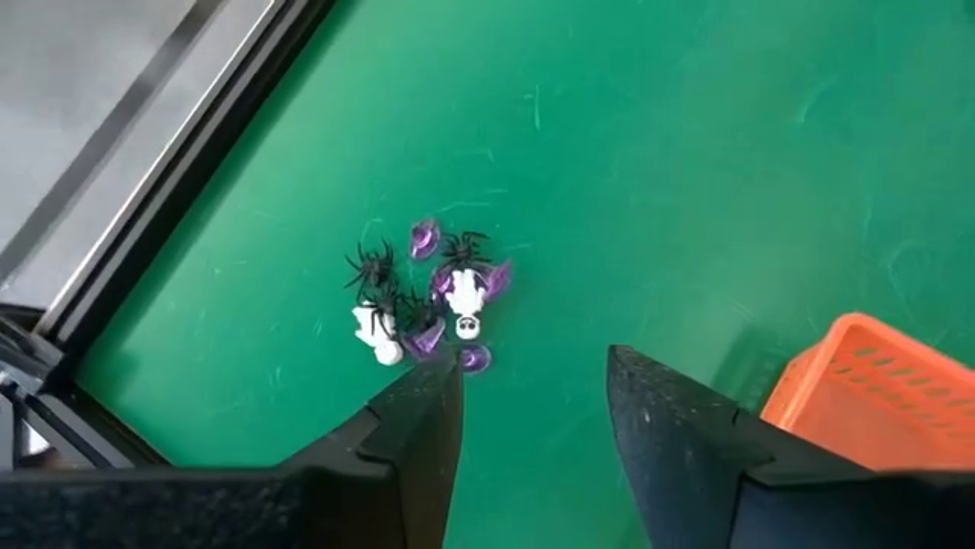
Where is the black spider at (374, 269) left-right relative to the gripper fingers, and how far?
Answer: 0.074 m left
How far in front of the end effector tip, along its axis, is the black spider at (374, 269)?
Answer: 0.155 m
